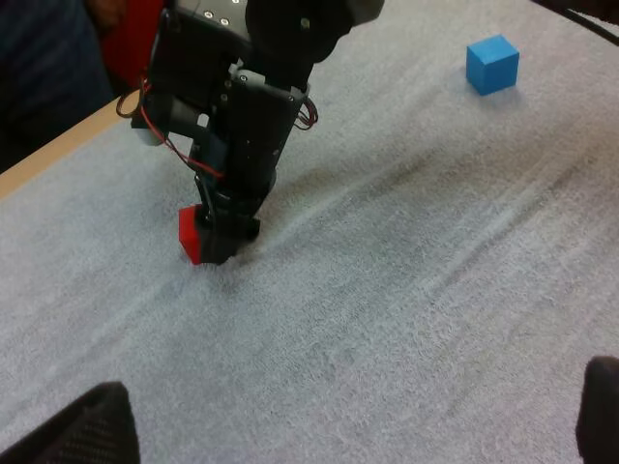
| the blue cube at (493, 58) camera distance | 0.568 m |
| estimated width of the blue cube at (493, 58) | 0.053 m |
